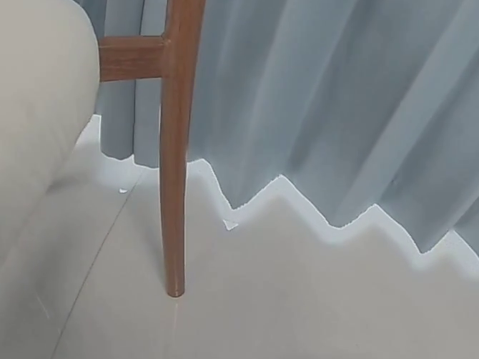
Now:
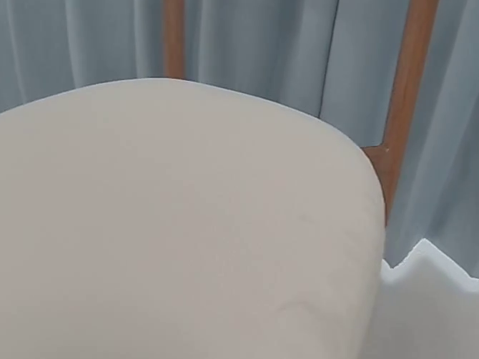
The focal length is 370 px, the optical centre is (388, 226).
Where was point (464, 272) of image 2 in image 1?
[324, 219]
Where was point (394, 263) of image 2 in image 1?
[237, 202]
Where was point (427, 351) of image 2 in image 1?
[266, 313]
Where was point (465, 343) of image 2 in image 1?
[315, 304]
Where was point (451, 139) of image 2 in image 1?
[313, 53]
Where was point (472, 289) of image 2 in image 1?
[333, 240]
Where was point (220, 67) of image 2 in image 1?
out of view
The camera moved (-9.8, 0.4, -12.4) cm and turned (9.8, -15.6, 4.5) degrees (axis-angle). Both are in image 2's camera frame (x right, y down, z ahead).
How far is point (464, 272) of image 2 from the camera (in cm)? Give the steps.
In image 1: (324, 219)
Lens distortion: small
Corrected for the turn = (324, 219) rotated by (-9.8, 15.6, -4.5) degrees = (428, 284)
Disparity in x = 428 - 464 = -36 px
Pixels from centre = 428 - 388 = 40 px
Depth = (focal length * move right - pixels from centre * move ahead) / disparity = (370 * (-9.8) - 40 * (-12.4)) / (-36) = (-3626 - (-496)) / (-36) = -3130 / (-36) = 86.9 cm
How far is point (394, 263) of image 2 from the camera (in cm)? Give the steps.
In image 1: (237, 202)
Lens distortion: too large to triangulate
Estimated depth ~ 80.9 cm
